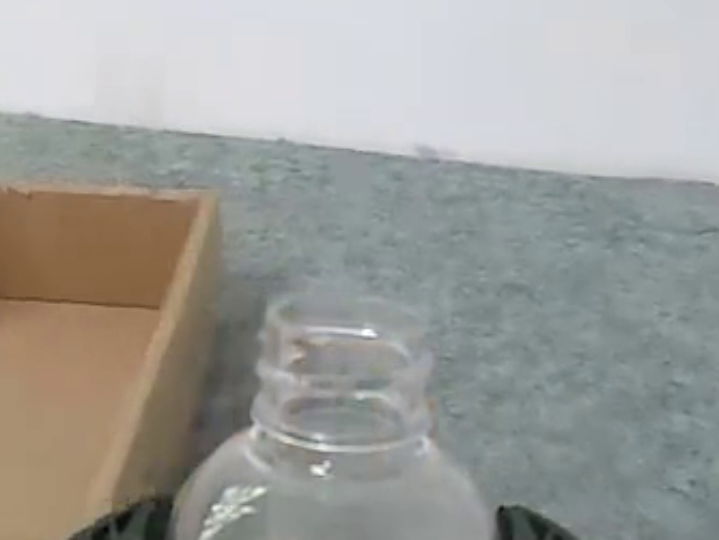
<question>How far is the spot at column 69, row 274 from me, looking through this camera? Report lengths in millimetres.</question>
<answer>351 mm</answer>
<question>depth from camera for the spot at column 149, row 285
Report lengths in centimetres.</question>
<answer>35.3 cm</answer>
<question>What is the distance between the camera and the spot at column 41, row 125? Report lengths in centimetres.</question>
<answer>47.7 cm</answer>
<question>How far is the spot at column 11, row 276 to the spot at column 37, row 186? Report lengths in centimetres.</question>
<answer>3.9 cm</answer>
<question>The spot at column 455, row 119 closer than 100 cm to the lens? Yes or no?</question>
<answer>Yes</answer>
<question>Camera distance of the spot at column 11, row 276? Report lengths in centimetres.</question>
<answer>35.3 cm</answer>
